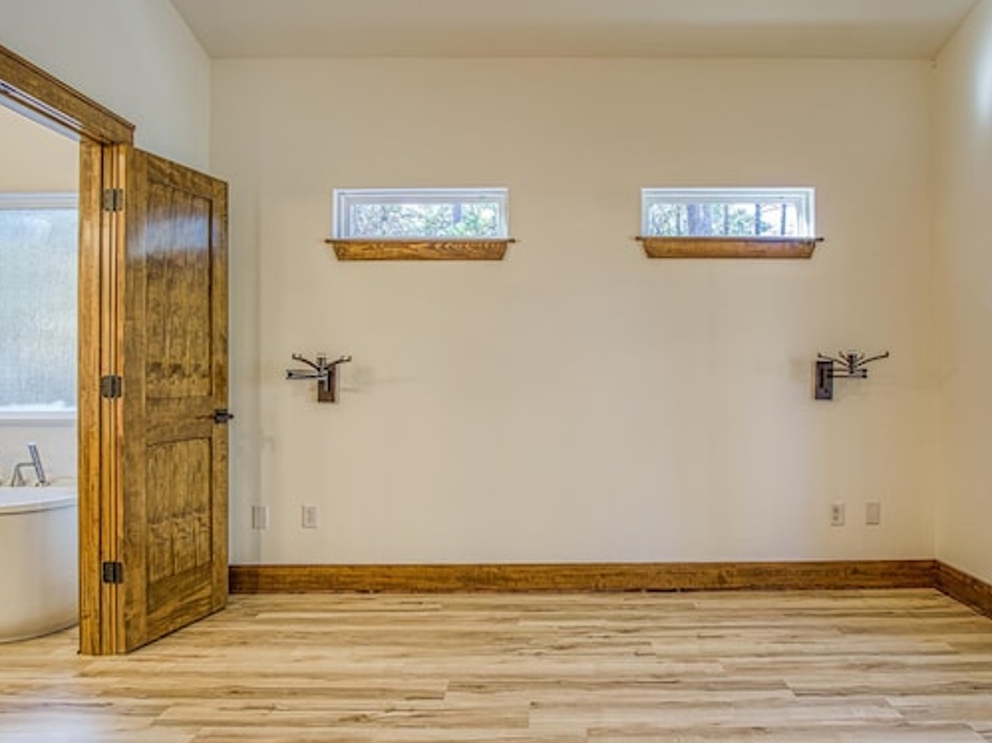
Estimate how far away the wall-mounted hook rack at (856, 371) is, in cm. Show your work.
Opposite edges: (815, 358), (890, 356)
Physical size ≈ 38.2 cm
Size in the image = √((890 - 815)² + (358 - 356)²) = 75 px
Focal length ≈ 700 px
Distance = focal length · physical size / size in the image = 700 · 38.2 / 75 = 356.5 cm
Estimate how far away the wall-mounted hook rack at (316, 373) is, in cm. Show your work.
Opposite edges: (291, 358), (351, 358)
Physical size ≈ 30.7 cm
Size in the image = 351 - 291 = 60 px
Distance = focal length · physical size / size in the image = 700 · 30.7 / 60 = 358.2 cm
